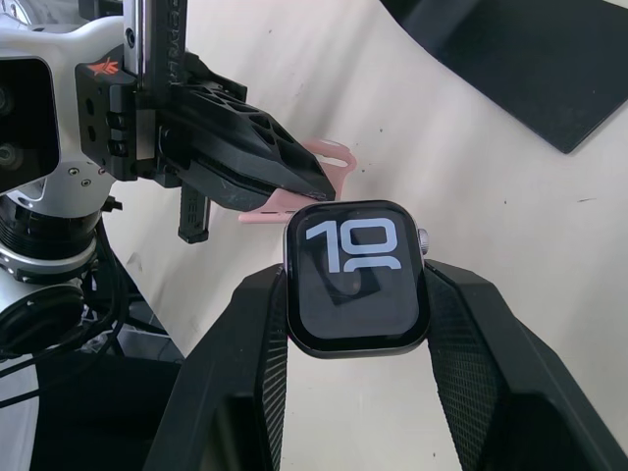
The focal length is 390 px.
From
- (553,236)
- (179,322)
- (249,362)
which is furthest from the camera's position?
(179,322)

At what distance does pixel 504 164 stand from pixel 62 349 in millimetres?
340

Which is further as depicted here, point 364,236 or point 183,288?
point 183,288

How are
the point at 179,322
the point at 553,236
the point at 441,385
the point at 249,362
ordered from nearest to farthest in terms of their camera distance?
the point at 249,362 → the point at 441,385 → the point at 553,236 → the point at 179,322

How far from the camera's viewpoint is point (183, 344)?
12.78 inches

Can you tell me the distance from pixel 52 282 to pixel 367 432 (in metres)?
0.24

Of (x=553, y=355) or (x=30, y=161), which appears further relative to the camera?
(x=30, y=161)

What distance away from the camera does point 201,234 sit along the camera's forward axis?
7.29 inches

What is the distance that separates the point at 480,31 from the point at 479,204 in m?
0.10

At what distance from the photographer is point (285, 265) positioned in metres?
0.10

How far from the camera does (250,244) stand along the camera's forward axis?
0.977 feet

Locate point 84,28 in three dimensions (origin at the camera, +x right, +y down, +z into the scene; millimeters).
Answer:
(-83, -74, 135)

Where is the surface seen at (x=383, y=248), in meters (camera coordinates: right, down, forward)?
(0.017, 0.003, 0.097)

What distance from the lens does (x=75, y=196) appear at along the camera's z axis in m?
0.23

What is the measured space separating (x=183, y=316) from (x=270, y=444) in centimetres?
29.3

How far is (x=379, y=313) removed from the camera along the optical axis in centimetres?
9.1

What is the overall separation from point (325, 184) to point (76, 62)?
101 mm

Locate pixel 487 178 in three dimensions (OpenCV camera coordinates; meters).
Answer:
(0.085, -0.029, 0.191)

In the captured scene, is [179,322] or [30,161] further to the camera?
[179,322]

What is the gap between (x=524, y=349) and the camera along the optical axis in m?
0.06

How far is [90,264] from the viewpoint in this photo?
11.56 inches

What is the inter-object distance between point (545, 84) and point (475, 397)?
6.72 inches

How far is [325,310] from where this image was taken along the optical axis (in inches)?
3.63
